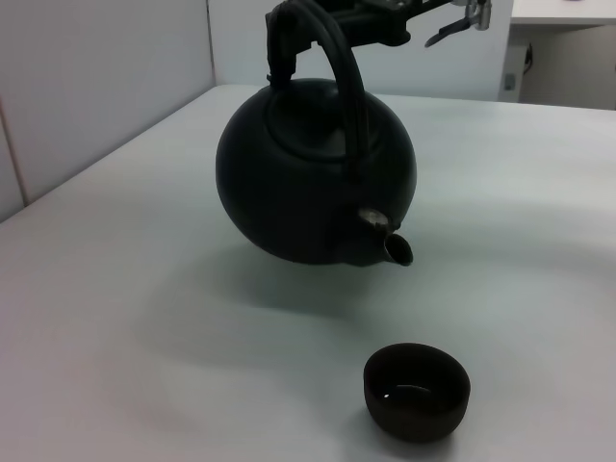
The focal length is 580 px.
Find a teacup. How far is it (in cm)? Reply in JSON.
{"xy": [416, 390], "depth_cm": 31.7}
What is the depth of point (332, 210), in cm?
32.6
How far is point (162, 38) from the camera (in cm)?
70.9
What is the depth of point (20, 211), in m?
0.52
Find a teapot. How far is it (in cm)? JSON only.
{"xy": [313, 173], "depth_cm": 32.7}
